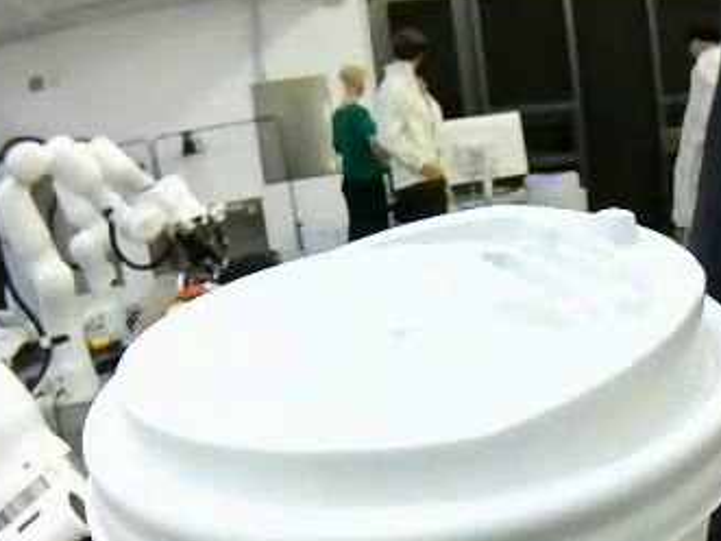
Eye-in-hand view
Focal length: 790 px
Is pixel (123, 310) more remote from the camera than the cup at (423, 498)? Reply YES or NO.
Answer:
YES.
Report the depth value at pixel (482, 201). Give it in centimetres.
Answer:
Around 522.6 centimetres.
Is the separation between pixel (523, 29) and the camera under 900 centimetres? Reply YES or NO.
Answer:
YES.
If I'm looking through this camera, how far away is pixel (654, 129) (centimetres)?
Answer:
Around 652.0 centimetres.
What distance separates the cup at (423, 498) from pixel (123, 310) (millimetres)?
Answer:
Around 2974 millimetres.
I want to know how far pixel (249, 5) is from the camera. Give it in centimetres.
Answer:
Around 610.2 centimetres.
